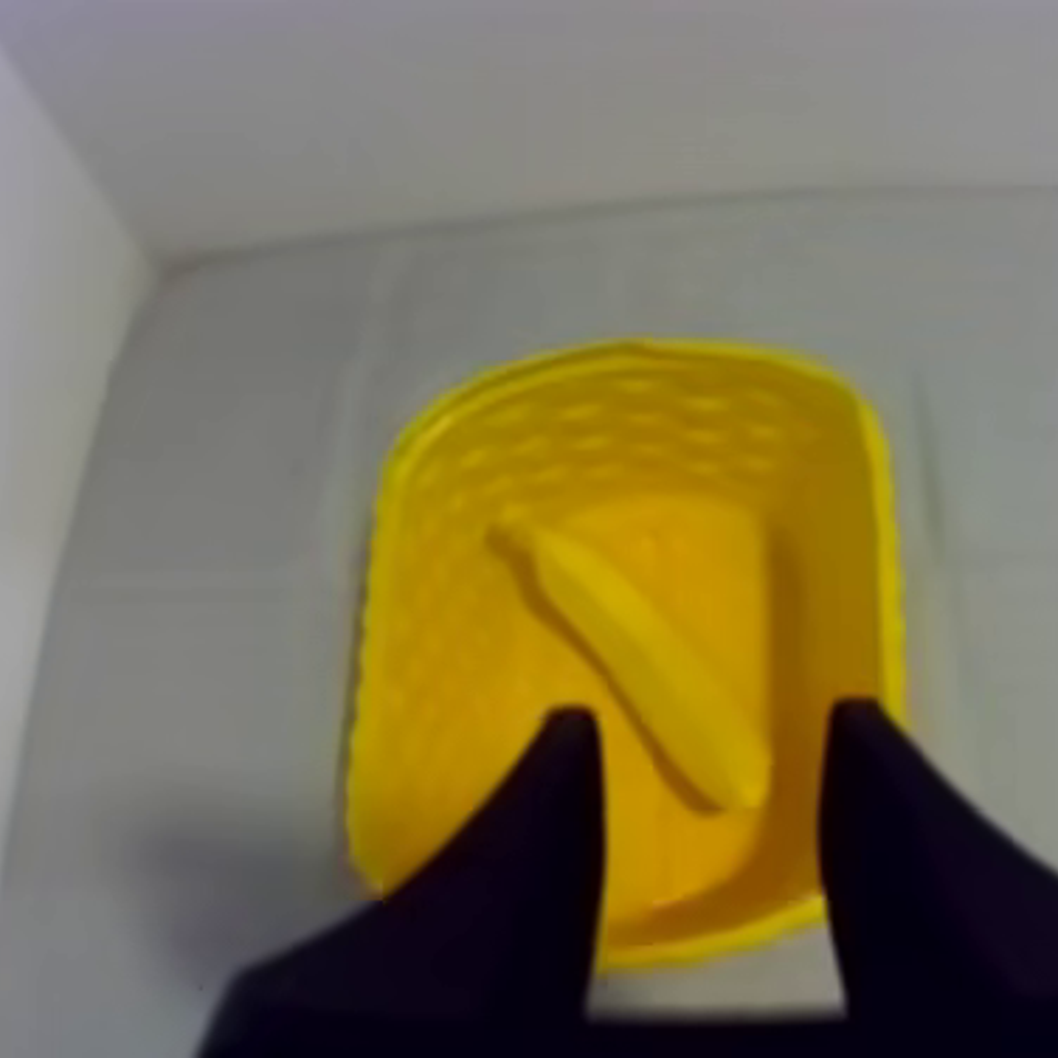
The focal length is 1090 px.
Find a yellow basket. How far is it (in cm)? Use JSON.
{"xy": [386, 648], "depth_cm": 39.0}
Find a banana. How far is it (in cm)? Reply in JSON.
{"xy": [640, 654], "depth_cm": 46.6}
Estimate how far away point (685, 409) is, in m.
0.450
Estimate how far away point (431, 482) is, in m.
0.421
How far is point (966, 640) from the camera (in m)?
0.477
